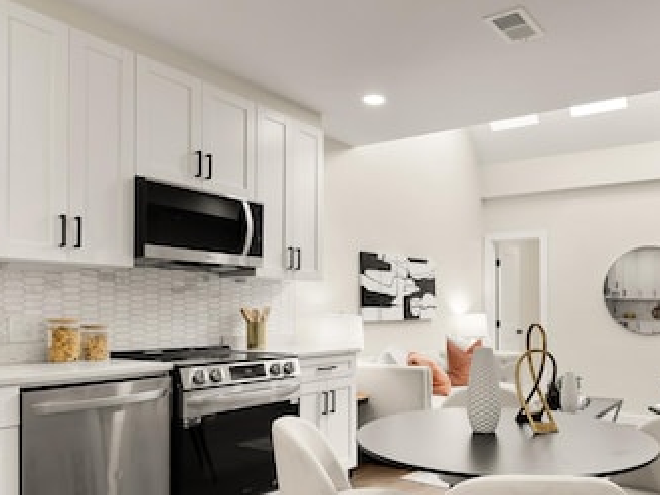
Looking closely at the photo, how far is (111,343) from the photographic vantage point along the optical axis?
3.45 meters

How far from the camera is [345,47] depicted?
11.2ft

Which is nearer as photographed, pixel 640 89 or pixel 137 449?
pixel 137 449

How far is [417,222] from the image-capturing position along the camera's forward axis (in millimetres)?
6095

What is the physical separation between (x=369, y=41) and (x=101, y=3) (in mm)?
1267

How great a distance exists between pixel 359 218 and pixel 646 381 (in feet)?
11.6

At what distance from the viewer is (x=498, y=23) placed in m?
2.98

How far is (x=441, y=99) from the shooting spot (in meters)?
4.02

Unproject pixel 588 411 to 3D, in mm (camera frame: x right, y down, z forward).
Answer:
(1870, 1183, 4044)

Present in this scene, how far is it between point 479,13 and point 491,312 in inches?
194

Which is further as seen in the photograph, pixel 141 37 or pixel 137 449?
pixel 141 37

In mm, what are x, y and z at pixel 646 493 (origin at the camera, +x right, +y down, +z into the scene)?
(1216, 946, 2081)

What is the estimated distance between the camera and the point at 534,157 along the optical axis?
694cm

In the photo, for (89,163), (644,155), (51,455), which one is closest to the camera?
(51,455)

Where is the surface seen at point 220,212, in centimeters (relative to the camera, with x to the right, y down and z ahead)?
(-59, -18, 359)

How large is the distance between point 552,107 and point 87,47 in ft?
8.95

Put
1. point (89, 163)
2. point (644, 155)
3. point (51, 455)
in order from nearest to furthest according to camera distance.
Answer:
point (51, 455), point (89, 163), point (644, 155)

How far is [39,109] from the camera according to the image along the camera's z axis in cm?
299

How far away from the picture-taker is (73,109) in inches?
122

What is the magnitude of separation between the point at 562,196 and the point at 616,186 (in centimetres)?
62

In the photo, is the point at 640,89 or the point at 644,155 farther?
the point at 644,155

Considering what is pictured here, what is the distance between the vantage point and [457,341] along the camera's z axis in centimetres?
606

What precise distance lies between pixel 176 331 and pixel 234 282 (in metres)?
0.54
